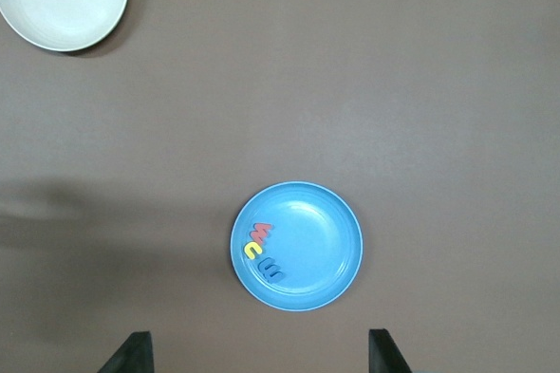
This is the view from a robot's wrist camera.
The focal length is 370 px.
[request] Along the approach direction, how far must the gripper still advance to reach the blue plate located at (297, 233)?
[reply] 40.0 cm
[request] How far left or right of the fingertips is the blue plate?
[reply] 3.2 cm to the right
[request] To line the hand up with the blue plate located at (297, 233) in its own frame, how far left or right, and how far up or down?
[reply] 3.2 cm to the right; 3.6 cm down
